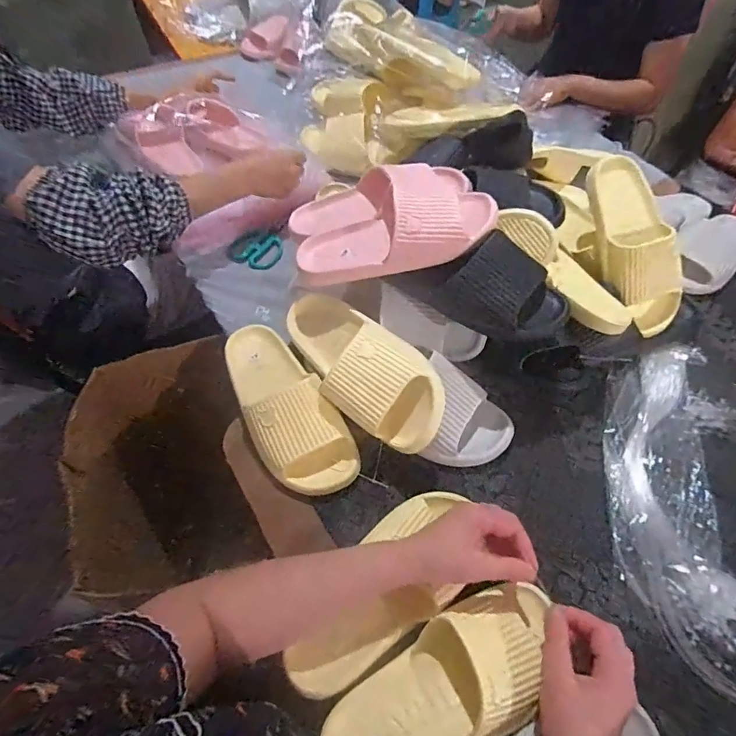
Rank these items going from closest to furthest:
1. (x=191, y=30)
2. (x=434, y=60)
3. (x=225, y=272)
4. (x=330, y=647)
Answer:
(x=330, y=647) < (x=225, y=272) < (x=434, y=60) < (x=191, y=30)

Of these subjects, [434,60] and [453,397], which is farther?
[434,60]

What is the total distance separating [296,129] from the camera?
920mm

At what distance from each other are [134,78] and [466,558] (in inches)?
40.93

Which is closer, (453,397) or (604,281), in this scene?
(453,397)

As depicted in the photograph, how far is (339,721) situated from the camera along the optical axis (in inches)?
16.34

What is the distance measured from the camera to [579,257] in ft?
2.345

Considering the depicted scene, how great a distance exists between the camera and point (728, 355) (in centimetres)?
70.4

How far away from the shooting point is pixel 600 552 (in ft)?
1.712

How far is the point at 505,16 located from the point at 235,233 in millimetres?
1031

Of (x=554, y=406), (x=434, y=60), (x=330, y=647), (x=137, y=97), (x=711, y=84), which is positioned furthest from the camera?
(x=711, y=84)

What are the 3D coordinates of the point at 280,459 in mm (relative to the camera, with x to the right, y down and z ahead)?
(-101, 105, 532)

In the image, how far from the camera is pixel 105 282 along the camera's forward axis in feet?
2.651

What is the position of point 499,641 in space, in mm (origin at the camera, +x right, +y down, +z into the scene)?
(119, 247, 416)

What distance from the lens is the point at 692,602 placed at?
0.491 metres

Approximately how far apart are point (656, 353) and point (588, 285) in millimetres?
153

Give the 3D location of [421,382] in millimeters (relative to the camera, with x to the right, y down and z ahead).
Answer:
(61, 16, 523)

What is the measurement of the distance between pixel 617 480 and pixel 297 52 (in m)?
1.123

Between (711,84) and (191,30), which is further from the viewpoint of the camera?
(711,84)

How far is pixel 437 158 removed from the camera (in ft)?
2.594

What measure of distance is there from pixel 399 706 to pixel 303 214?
0.597 metres

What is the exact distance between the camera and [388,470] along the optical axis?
56.4cm

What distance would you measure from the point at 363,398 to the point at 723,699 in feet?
1.531
